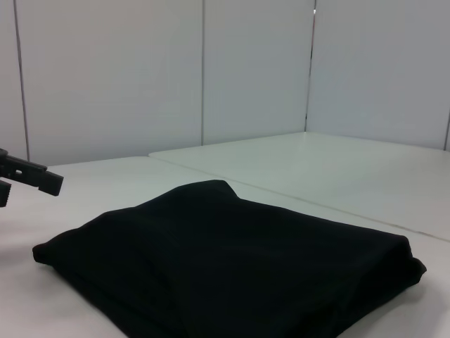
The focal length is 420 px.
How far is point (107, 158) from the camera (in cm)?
90.5
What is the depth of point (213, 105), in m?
1.059
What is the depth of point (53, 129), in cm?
82.5
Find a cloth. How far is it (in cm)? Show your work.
Position in the image: (144, 269)
Endpoints: (35, 259), (416, 259)
Apparent size = 416 - 35 = 381 px
True size ≈ 33.7 cm
Distance = focal length * true size / apparent size = 420 * 33.7 / 381 = 37.1 cm
